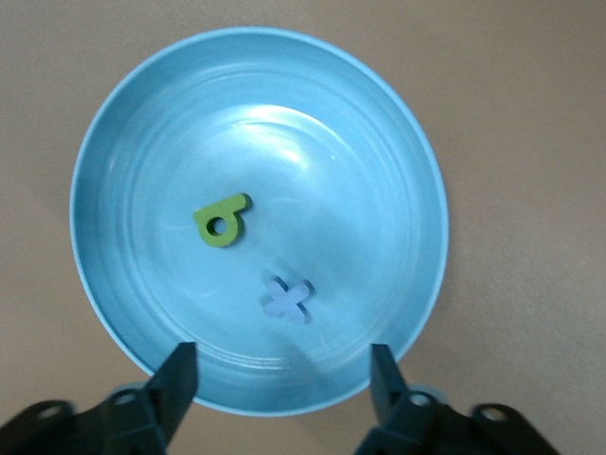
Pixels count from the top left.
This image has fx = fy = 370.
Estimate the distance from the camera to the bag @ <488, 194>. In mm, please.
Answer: Can't see any bag.
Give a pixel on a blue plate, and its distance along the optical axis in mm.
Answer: <417, 171>, 176 millimetres
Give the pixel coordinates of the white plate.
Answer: No white plate in view.
